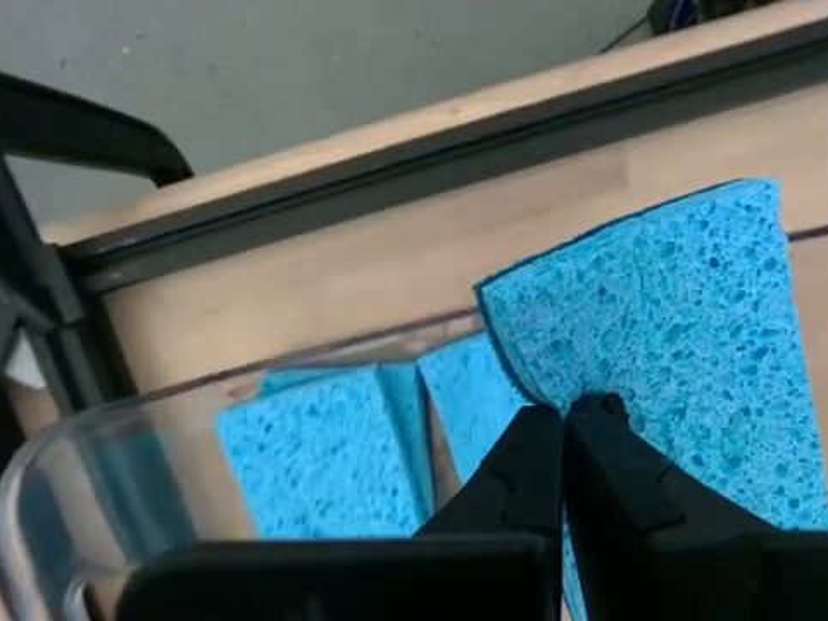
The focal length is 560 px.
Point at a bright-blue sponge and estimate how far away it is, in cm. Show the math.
Position in the image: (309, 439)
Opposite edges: (244, 492), (399, 446)
Apparent span = √((399 - 244)² + (492 - 446)²) = 162 px
Physical span ≈ 6.0 cm
Depth = focal length × physical span / apparent span = 560 × 6.0 / 162 = 20.7 cm
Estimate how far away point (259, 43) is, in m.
0.796
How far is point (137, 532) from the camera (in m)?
0.228
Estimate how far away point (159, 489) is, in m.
0.236
